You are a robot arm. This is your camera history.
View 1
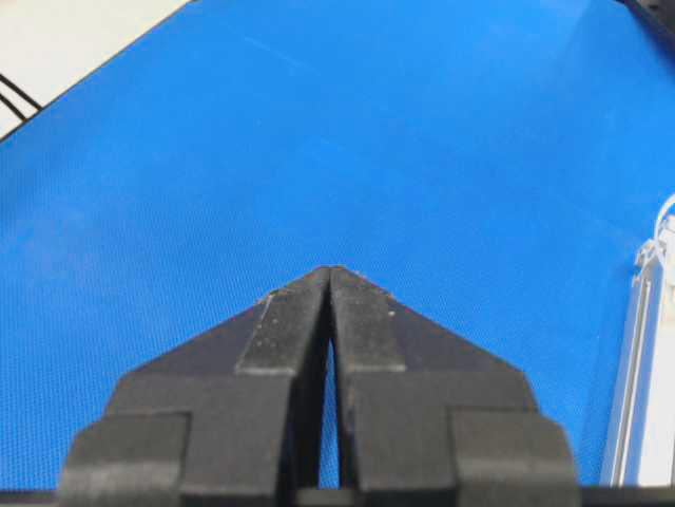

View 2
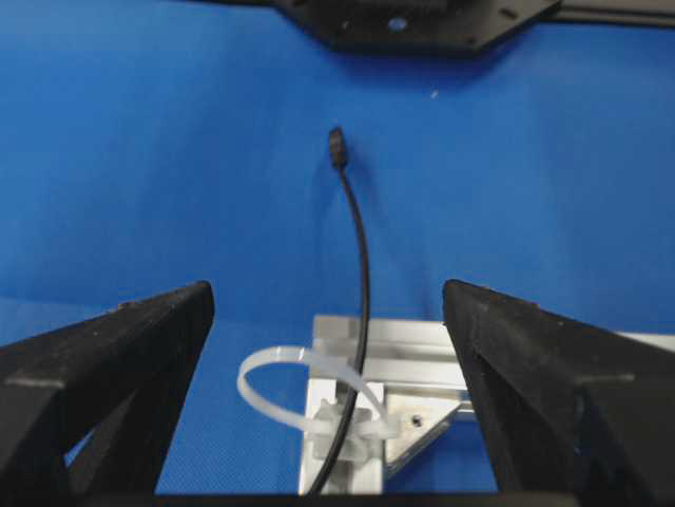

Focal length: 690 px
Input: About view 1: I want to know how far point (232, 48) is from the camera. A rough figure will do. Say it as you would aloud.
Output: thirty-eight centimetres
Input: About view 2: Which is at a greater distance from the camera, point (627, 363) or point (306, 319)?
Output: point (306, 319)
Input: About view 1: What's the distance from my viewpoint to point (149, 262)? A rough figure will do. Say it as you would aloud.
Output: twenty-seven centimetres
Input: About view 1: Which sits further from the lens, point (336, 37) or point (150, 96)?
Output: point (336, 37)
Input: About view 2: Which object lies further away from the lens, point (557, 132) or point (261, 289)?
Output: point (557, 132)
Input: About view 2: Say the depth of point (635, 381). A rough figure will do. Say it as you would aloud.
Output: eight centimetres
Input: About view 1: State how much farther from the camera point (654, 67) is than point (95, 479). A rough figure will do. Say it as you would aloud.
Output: forty centimetres
